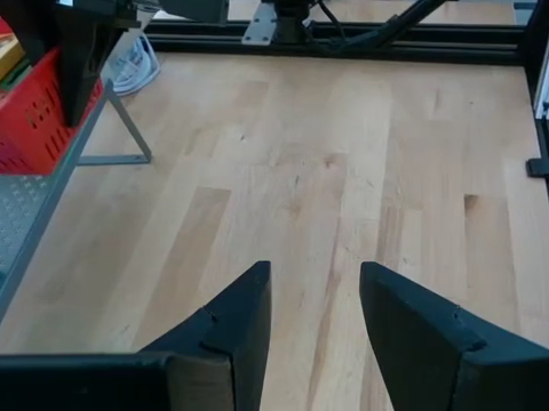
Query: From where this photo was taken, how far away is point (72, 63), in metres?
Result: Around 0.217m
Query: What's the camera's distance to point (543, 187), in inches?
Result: Around 16.6in
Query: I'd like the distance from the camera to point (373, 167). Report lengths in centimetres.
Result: Around 47.0cm
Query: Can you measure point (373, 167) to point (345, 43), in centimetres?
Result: Around 23.6cm
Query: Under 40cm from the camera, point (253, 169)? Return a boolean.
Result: False
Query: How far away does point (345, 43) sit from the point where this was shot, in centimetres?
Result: Around 58.2cm
